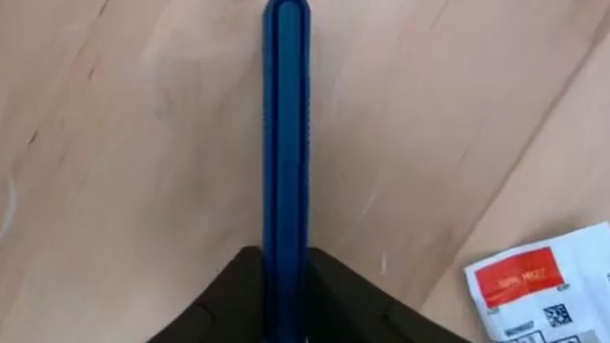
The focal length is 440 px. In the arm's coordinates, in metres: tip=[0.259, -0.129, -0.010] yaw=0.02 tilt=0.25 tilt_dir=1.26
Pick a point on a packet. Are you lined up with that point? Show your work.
Packet: at (549, 301)
Where the gripper would land: (284, 270)
Error right in the picture ≈ 0.066 m
Error up in the picture ≈ -0.007 m
Picture right, in the arm's axes = (cos(yaw), sin(yaw)) = (cos(0.02), sin(0.02)) = (1.000, 0.020)
Picture up, in the arm's axes = (-sin(yaw), cos(yaw)) = (-0.020, 1.000)
Move = error right * picture right + error up * picture up = 0.066 * (1.000, 0.020) + (-0.007) * (-0.020, 1.000) = (0.066, -0.006) m
Target = tip + move = (0.259, -0.129) + (0.066, -0.006) = (0.325, -0.135) m
Length of the move = sqrt(0.066^2 + (-0.006)^2) = 0.066 m
Lined up (within 0.02 m)? 0.066 >= 0.02, so no
